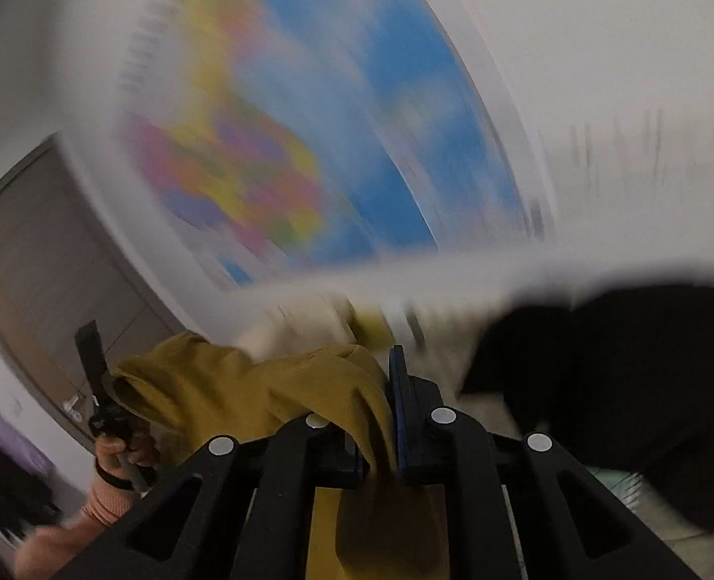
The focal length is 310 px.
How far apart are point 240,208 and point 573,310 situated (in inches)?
25.01

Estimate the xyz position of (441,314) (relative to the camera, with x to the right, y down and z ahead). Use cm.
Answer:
(14.8, 4.4, 54.0)

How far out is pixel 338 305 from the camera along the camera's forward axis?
65.6cm

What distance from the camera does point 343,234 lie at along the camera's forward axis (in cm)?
53.0

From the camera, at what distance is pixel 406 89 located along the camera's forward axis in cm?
31.4

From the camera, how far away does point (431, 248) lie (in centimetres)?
46.3

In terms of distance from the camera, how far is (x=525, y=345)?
37.8cm

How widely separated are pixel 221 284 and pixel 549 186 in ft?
2.96

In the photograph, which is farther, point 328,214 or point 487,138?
point 328,214

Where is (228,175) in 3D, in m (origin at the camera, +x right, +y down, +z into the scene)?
(-0.264, -0.230, 0.574)

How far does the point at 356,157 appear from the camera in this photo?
1.376ft

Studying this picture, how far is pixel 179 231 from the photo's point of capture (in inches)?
33.35

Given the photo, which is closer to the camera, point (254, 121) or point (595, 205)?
point (595, 205)

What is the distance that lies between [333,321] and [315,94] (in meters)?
0.42

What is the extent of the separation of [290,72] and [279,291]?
51.9 cm

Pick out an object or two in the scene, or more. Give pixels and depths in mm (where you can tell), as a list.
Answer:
- black garment (601,383): 273 mm
- mustard garment (322,387)
- brown door (33,266)

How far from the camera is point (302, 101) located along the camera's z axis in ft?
1.27
